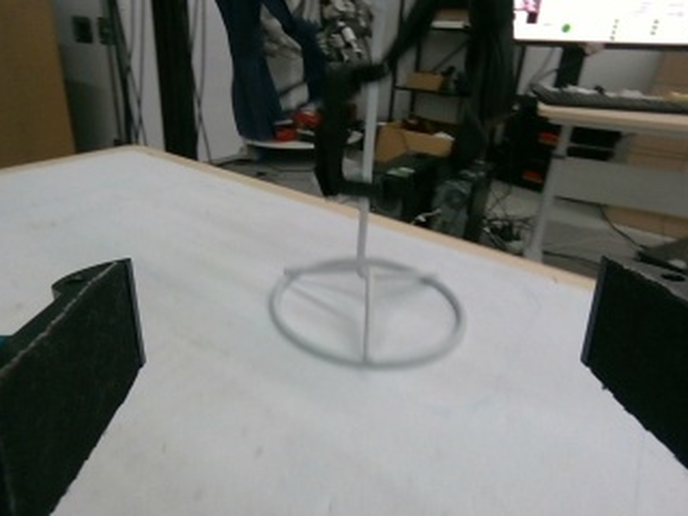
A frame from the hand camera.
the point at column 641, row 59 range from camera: 2577 millimetres
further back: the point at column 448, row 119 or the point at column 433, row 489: the point at column 448, row 119
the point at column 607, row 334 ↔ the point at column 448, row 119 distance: 3188 millimetres
